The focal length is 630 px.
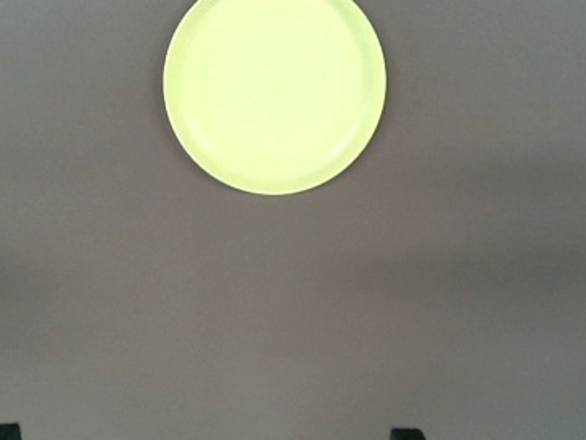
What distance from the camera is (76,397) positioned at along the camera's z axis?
0.608 m

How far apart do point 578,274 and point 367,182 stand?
216 mm

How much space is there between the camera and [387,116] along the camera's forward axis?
541mm

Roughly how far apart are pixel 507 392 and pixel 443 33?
0.348 meters

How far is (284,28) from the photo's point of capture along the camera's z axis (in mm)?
513

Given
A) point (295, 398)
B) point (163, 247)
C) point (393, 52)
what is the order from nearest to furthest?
point (393, 52)
point (163, 247)
point (295, 398)

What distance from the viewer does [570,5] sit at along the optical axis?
1.707 ft

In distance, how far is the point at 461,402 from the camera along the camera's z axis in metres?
0.622

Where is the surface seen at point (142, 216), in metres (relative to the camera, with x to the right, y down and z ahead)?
(-0.137, -0.003, 0.559)

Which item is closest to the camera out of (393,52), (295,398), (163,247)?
(393,52)

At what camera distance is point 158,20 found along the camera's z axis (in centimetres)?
51.1

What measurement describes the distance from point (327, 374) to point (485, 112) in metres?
0.284

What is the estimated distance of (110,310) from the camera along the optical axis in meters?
0.583

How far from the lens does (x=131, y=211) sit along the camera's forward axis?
0.557 meters

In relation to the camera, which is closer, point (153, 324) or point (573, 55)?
point (573, 55)

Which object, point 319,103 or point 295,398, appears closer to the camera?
point 319,103

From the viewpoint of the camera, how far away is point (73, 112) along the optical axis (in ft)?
1.738

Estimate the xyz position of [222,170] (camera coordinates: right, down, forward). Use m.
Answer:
(-0.062, -0.044, 0.543)

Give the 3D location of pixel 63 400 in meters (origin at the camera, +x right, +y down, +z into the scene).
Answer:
(-0.230, 0.181, 0.609)

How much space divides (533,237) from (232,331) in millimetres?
290

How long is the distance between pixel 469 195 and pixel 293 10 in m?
0.222

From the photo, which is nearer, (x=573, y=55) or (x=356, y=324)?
(x=573, y=55)

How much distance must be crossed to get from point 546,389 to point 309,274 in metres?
0.261
